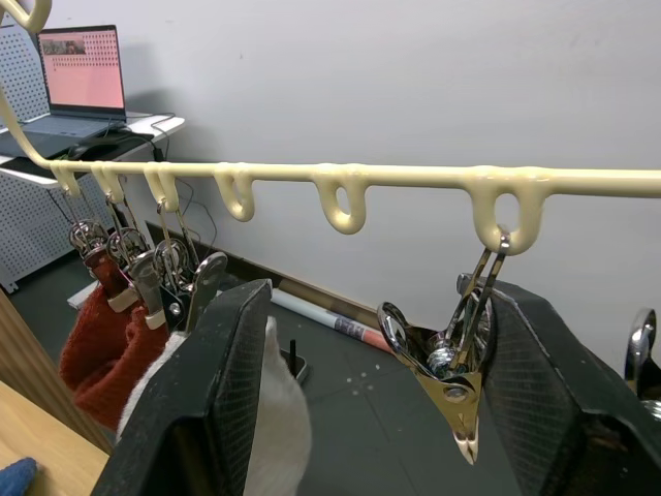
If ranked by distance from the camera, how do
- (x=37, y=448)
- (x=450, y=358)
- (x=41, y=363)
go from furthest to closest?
(x=41, y=363)
(x=37, y=448)
(x=450, y=358)

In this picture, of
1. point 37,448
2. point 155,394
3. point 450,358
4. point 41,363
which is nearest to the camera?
point 155,394

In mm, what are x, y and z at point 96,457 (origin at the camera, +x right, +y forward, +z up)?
(-190, 324, -170)

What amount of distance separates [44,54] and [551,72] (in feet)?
4.448

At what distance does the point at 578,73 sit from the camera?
0.646m

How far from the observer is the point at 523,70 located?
68.9 centimetres

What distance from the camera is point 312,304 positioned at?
1.309 m

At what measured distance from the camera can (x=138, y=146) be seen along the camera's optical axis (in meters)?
1.001

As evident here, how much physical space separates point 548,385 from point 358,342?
116.2 centimetres

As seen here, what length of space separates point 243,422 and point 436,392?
4.8 centimetres

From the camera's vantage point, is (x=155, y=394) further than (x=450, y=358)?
No

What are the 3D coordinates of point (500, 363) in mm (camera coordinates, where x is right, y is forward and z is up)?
(35, 85, -24)

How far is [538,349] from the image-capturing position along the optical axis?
6.9 centimetres

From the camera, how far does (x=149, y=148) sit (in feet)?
3.451

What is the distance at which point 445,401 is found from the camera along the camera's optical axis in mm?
99

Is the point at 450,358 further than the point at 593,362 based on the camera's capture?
Yes

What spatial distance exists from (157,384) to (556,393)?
0.210 feet

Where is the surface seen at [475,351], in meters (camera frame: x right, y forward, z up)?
(0.033, 0.091, -0.024)

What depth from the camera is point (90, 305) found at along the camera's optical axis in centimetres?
19.1

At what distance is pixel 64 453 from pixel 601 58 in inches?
33.12

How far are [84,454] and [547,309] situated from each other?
1.259ft

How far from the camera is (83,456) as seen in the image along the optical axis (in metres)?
0.327
